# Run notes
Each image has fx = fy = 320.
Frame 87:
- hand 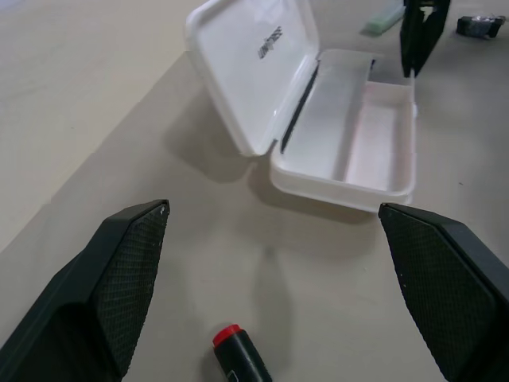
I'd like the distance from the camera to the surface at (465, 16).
It's 13.7 inches away.
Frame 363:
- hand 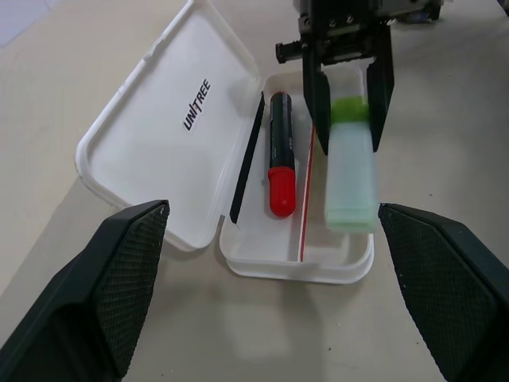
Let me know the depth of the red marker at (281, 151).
About 9.0 inches from the camera.
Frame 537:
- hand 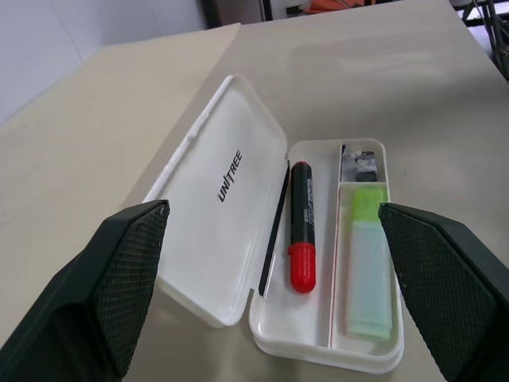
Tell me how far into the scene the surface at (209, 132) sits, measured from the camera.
The depth is 8.6 inches.
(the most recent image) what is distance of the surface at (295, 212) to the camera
It's roughly 9.6 inches from the lens.
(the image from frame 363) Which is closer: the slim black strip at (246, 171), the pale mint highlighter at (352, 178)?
The pale mint highlighter is nearer.
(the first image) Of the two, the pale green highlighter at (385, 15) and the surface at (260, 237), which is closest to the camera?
the surface at (260, 237)
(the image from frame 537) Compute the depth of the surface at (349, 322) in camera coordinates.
The surface at (349, 322) sits about 7.3 inches away.
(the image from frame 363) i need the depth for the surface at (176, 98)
Roughly 8.1 inches.
